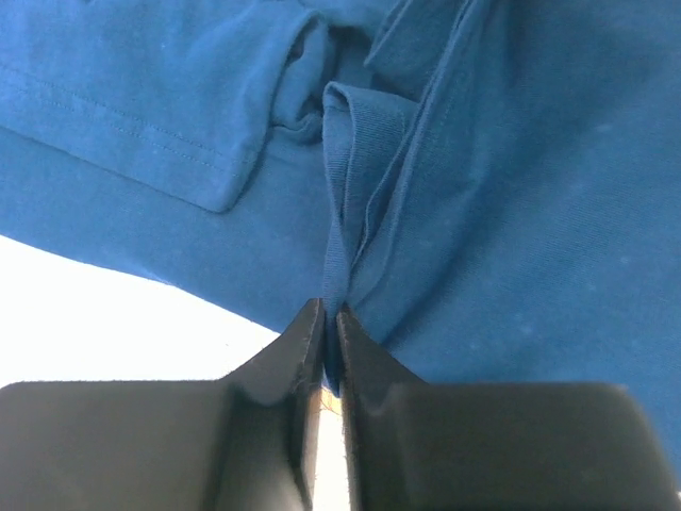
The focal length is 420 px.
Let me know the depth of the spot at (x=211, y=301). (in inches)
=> roughly 7.0 inches
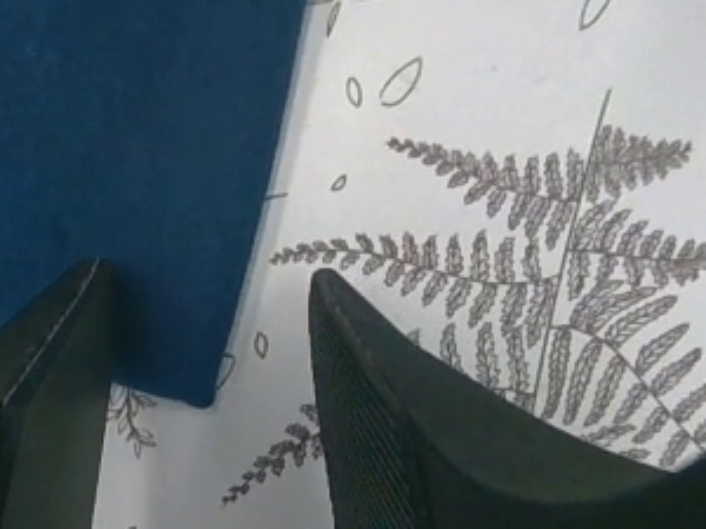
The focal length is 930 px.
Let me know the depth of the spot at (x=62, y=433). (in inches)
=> roughly 4.0 inches
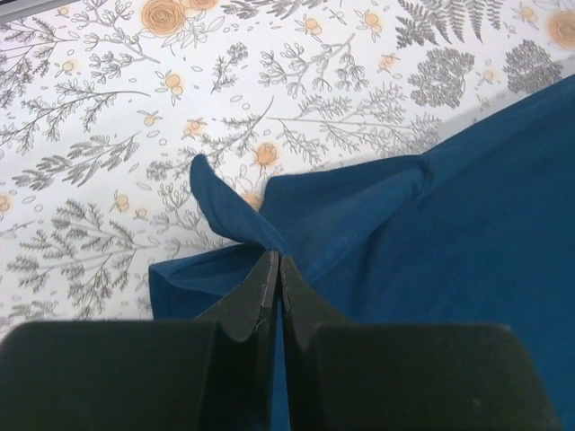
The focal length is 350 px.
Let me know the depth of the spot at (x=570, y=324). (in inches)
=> roughly 11.2 inches
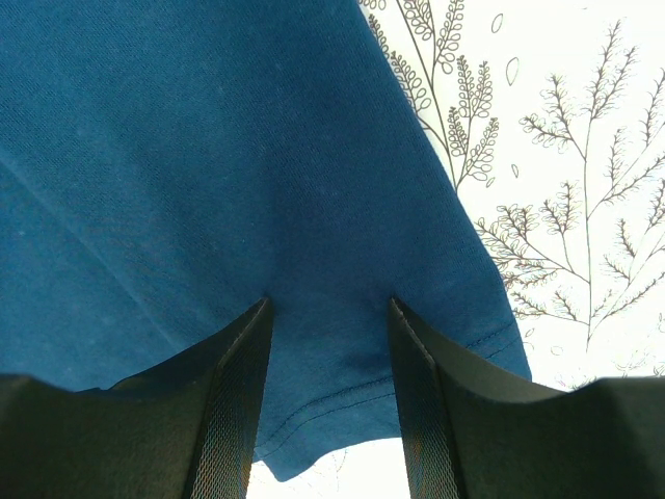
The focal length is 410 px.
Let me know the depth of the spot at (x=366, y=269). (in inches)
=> roughly 5.5 inches
